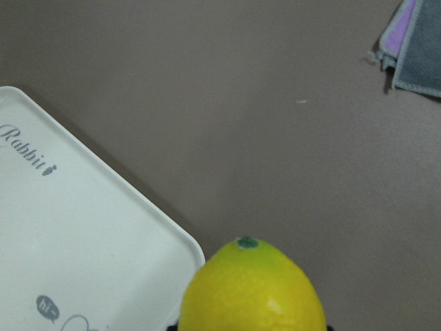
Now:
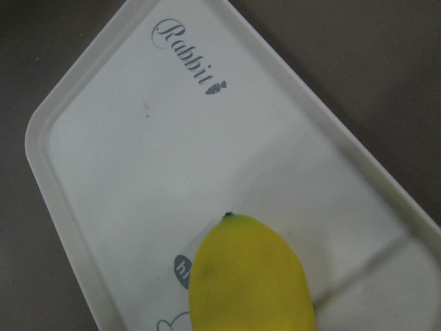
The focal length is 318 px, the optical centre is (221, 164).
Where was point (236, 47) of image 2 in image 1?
[60, 141]
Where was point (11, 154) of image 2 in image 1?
out of view
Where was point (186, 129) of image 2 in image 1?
[30, 204]
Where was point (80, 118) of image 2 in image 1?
out of view
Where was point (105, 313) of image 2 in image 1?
out of view
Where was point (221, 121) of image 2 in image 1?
[56, 193]
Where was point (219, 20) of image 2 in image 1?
[45, 123]
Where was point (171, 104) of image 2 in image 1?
[16, 187]
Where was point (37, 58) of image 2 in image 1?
out of view
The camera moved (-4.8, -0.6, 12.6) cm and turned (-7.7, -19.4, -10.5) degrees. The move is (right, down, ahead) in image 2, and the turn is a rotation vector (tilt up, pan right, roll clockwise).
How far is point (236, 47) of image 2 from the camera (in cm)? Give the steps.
Match in image 1: (60, 141)
Lens distortion: small
Without the rotation = (60, 141) rotated by (7.7, 19.4, 10.5) degrees = (187, 84)
Shift in x = 187 - 236 = -49 px
Pixels from centre = 187 - 221 = -34 px
Depth = (focal length * move right - pixels from centre * move ahead) / shift = (318 * (-4.8) - (-34) * 12.6) / (-49) = (-1526.4 - (-428.4)) / (-49) = -1098 / (-49) = 22.4 cm
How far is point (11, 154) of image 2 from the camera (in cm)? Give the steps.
Match in image 1: out of view, so can't triangulate
Depth ≈ 32.5 cm
